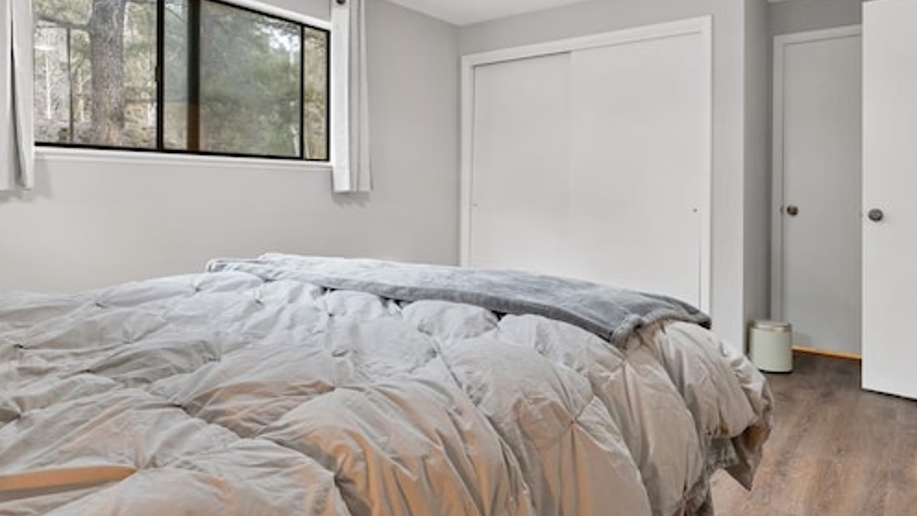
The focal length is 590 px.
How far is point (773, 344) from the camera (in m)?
3.45
